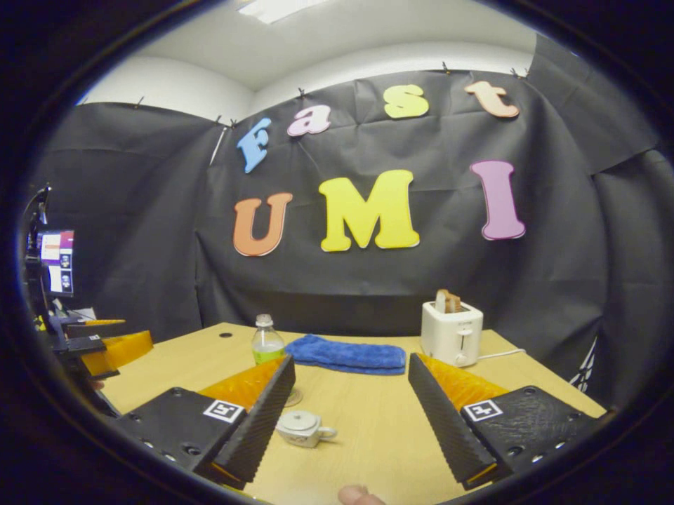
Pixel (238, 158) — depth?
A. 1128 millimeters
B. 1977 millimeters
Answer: A.
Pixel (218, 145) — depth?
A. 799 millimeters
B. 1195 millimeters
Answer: B.
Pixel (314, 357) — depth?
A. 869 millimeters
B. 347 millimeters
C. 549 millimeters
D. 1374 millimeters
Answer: C.
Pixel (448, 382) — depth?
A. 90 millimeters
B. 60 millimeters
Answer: A.
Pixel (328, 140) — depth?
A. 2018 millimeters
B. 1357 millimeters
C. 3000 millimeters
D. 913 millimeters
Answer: D.
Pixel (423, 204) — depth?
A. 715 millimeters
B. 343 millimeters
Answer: A.
